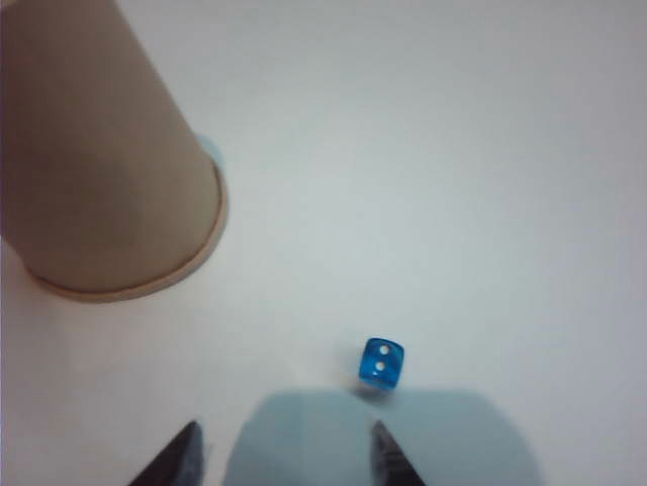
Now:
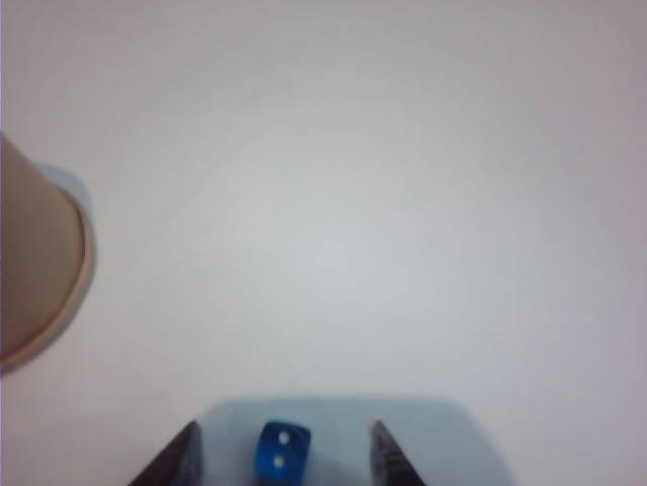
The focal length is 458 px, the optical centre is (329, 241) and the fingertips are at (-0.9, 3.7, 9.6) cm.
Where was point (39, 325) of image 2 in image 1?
[189, 255]
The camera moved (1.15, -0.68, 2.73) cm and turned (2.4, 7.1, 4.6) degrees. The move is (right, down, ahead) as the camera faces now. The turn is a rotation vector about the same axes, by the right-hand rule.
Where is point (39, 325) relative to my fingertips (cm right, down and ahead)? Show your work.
Match in image 1: (189, 255)
Lens distortion: small
Corrected for the turn = (189, 255) rotated by (-2.4, -7.1, -4.6) degrees = (126, 289)
Disparity in x = 126 - 39 = 87 px
Pixels from centre = 126 - 329 = -203 px
Depth = (focal length * move right - pixels from centre * move ahead) / disparity = (458 * 1.15 - (-203) * 2.73) / 87 = (526.7 - (-554.19)) / 87 = 1080.89 / 87 = 12.4 cm
Right of the camera = (x - centre x) * depth / focal length = (39 - 329) * 12.4 / 458 = -7.9 cm
Down from the camera = (y - centre y) * depth / focal length = (325 - 241) * 12.4 / 458 = 2.3 cm
Offset = (right, down, depth) - fingertips = (-7.9, 2.3, 12.4) - (-0.9, 3.7, 9.6) = (-7.0, -1.4, 2.8) cm
Between the fingers? no
